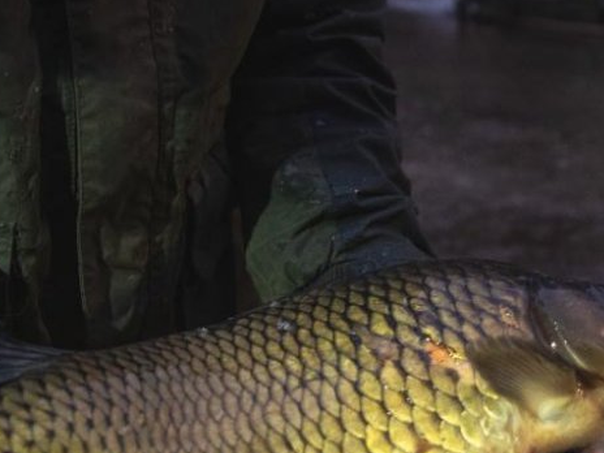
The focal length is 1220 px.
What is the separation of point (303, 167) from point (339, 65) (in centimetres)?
20

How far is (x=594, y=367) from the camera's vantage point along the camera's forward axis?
143cm

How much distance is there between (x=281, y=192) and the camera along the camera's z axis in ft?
6.17

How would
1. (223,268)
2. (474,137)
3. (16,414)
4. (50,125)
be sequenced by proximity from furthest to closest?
(474,137) > (223,268) > (50,125) > (16,414)

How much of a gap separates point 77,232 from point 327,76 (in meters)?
0.52

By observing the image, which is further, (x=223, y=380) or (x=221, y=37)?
(x=221, y=37)

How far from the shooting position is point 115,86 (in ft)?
5.21

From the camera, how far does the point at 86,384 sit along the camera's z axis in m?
1.37

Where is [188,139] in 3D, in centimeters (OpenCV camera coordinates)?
(-15, -11, 168)

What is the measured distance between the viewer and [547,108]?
7563 millimetres

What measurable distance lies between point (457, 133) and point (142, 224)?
5.36 m

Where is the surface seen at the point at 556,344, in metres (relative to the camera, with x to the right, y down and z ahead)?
(0.30, 0.14, 1.42)

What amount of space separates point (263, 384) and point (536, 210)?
4260 mm

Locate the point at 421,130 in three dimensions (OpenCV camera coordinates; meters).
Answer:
(0.68, -0.54, 6.96)

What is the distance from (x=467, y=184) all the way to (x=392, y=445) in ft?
15.2

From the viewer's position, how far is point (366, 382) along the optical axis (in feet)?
4.53

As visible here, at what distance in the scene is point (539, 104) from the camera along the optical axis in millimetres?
7667

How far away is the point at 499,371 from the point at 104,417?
439mm

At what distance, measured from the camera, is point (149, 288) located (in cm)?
173

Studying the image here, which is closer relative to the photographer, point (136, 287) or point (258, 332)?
point (258, 332)

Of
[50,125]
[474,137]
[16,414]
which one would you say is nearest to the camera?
[16,414]

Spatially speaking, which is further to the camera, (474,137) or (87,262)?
(474,137)

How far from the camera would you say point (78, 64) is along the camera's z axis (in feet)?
5.16
